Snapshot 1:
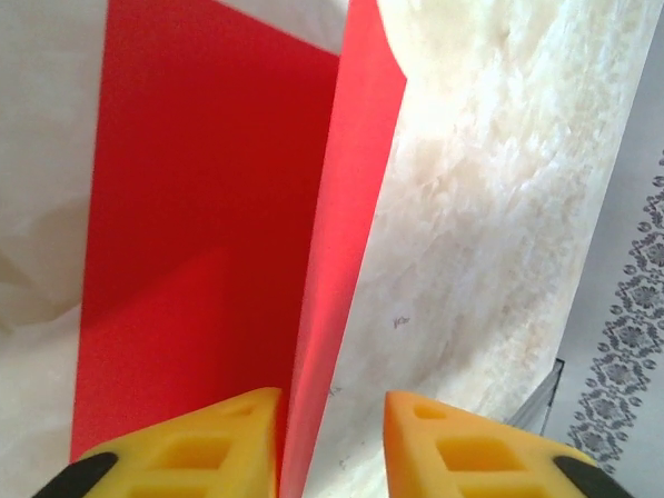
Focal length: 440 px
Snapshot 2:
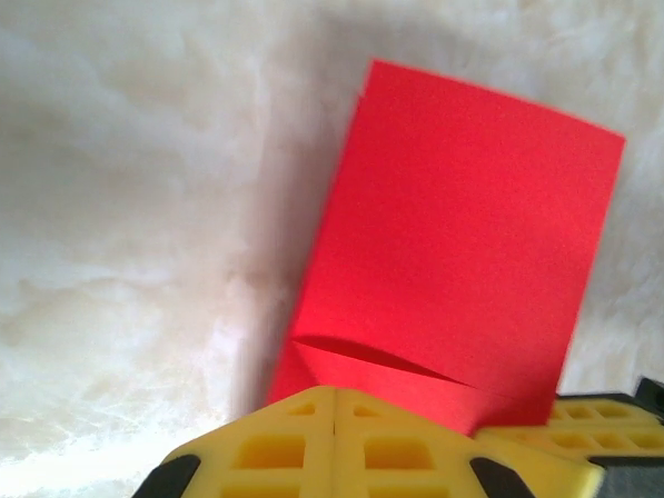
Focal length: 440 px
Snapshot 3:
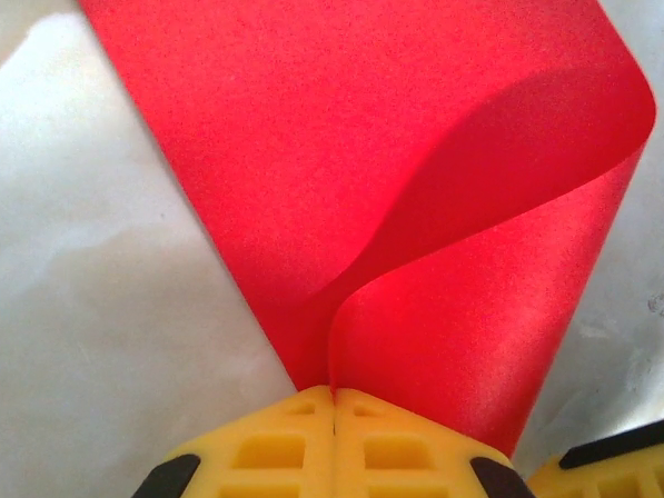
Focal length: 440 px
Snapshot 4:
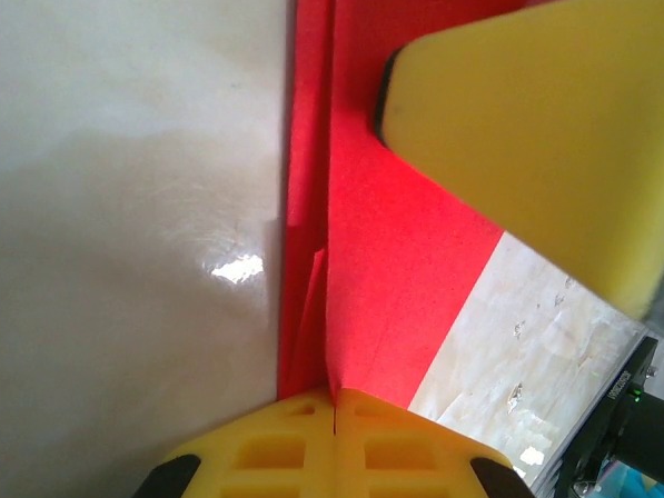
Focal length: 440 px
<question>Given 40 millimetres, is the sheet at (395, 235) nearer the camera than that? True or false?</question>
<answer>false</answer>
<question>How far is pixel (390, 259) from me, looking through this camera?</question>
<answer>That's 94 millimetres.</answer>
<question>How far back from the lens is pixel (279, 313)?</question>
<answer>The camera is 78 millimetres from pixel (279, 313).</answer>
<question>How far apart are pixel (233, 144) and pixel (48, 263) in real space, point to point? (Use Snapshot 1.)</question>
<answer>Close to 54 millimetres.</answer>
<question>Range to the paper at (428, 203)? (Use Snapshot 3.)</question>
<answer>It's 95 millimetres away.</answer>
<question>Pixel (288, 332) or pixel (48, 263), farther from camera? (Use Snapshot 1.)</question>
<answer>It would be pixel (288, 332).</answer>
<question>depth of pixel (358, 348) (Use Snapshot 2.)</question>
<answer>Maybe 148 millimetres.</answer>
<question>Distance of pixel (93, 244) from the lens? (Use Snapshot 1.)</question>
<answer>101 millimetres or so.</answer>
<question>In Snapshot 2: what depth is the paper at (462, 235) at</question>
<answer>Roughly 146 millimetres from the viewpoint.</answer>
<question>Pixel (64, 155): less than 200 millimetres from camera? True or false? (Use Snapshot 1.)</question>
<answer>true</answer>
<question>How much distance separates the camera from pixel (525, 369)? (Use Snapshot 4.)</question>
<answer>Roughly 186 millimetres from the viewpoint.</answer>
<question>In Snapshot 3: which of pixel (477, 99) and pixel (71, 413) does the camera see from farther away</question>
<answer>Pixel (477, 99) is farther.</answer>
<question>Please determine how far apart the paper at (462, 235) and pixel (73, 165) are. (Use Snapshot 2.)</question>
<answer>Estimated: 123 millimetres.</answer>
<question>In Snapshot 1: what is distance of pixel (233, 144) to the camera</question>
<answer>Estimated at 121 millimetres.</answer>
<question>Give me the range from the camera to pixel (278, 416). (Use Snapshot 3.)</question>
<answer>It's about 77 millimetres away.</answer>
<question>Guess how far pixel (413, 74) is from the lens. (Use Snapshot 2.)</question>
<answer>146 millimetres, roughly.</answer>
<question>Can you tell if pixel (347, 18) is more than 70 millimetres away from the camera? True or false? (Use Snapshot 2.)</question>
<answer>true</answer>
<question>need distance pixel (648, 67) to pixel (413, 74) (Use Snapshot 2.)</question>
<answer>roughly 325 millimetres</answer>
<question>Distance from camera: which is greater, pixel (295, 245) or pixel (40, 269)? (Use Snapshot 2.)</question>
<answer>Farther: pixel (295, 245)</answer>
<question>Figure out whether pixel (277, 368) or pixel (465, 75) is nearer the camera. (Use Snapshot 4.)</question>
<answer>Looks like pixel (465, 75).</answer>
